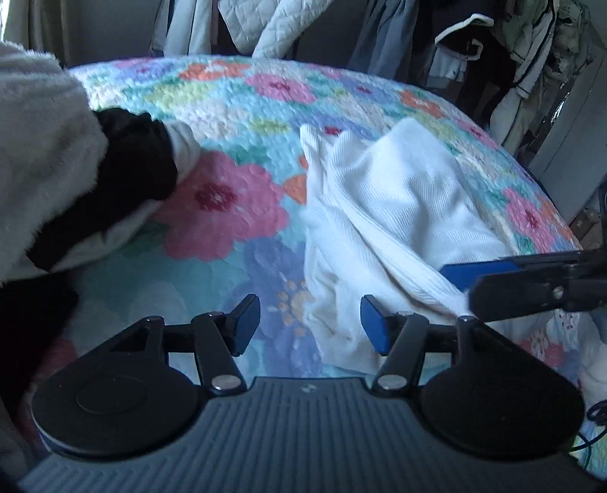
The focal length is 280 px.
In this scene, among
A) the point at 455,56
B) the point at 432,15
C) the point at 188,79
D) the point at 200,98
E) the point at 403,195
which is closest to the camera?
the point at 403,195

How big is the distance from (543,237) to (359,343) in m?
0.494

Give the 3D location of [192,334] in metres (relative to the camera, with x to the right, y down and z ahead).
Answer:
(-0.039, 0.033, 0.088)

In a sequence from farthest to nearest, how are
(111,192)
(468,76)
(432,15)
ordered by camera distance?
(468,76) > (432,15) > (111,192)

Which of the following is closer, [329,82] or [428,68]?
[329,82]

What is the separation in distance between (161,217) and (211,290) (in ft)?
0.333

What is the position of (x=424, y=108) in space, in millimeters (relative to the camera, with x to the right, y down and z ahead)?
(334, -366, 702)

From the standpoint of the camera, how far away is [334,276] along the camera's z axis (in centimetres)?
24.9

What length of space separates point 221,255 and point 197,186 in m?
0.103

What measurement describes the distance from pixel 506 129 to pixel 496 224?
139.5cm

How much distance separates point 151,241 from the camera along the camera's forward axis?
0.247m

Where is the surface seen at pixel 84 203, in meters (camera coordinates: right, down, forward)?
(-0.187, -0.028, 0.186)

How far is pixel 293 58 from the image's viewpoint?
1.028 metres

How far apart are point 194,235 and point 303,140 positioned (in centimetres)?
21.7

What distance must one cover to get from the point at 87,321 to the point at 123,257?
0.071 metres

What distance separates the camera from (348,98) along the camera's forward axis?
1.969ft

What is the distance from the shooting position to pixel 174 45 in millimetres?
778

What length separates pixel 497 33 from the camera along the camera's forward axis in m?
0.867

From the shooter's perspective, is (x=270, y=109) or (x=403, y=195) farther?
(x=270, y=109)

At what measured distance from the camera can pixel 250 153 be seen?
364mm

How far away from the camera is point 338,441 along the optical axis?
0.147ft

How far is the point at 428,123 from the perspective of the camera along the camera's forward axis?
625 mm

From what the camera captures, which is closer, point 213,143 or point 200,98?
point 213,143
